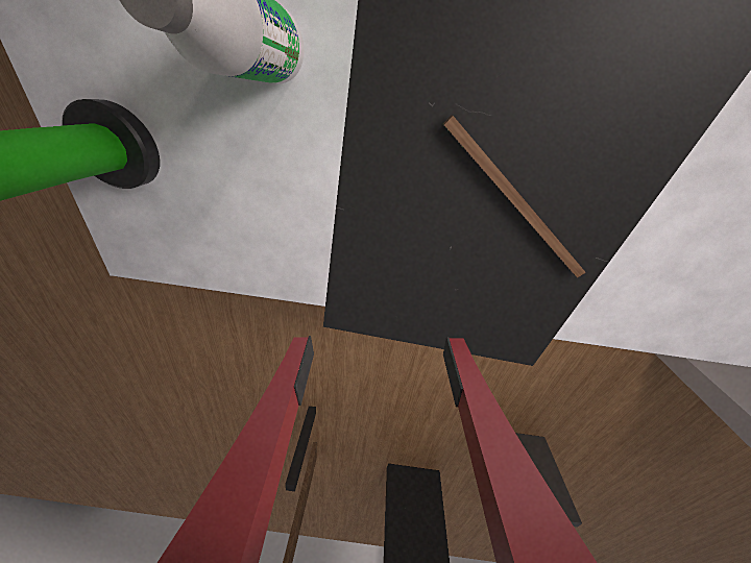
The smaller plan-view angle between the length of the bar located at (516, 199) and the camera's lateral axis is 42 deg.
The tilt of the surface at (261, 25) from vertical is 0 deg.
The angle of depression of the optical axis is 57 deg.
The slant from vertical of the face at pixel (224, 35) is 28 deg.
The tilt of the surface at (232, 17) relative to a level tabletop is 62 deg.
